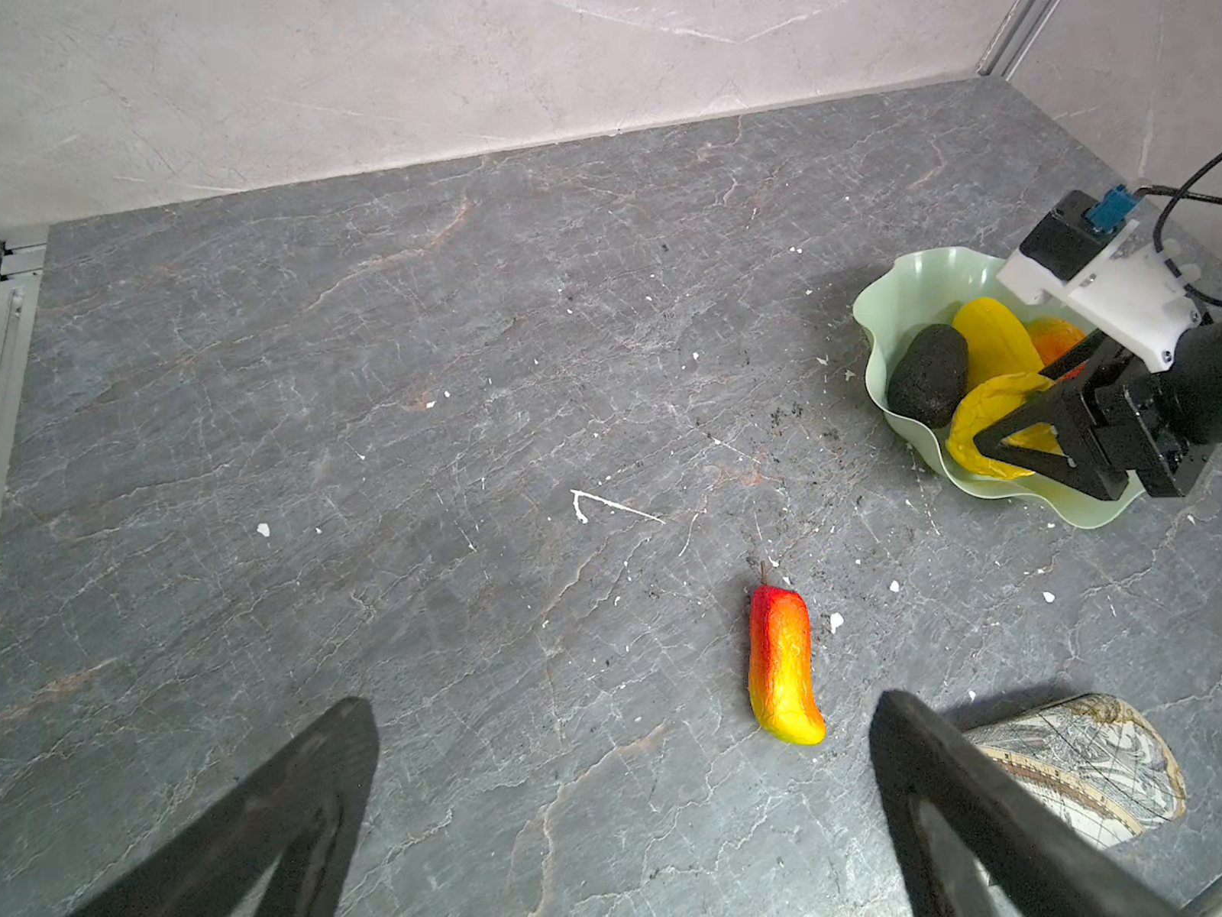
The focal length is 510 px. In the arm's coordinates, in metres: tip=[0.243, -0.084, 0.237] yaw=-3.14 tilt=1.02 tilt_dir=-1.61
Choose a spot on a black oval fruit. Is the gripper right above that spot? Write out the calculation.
Black oval fruit: pixel (929, 377)
Where the gripper would land: (592, 765)
Error right in the picture ≈ 0.249 m
Error up in the picture ≈ 0.237 m
Picture right, in the arm's axes = (cos(yaw), sin(yaw)) = (cos(-3.14), sin(-3.14)) = (-1.000, -0.002)
Picture up, in the arm's axes = (-sin(yaw), cos(yaw)) = (0.002, -1.000)
Move = error right × picture right + error up × picture up = 0.249 × (-1.000, -0.002) + 0.237 × (0.002, -1.000) = (-0.249, -0.237) m
Target = tip + move = (0.243, -0.084) + (-0.249, -0.237) = (-0.006, -0.321) m
Length of the move = √((-0.249)² + (-0.237)²) = 0.344 m
Lined up (within 0.02 m)? 0.344 ≥ 0.02, so no
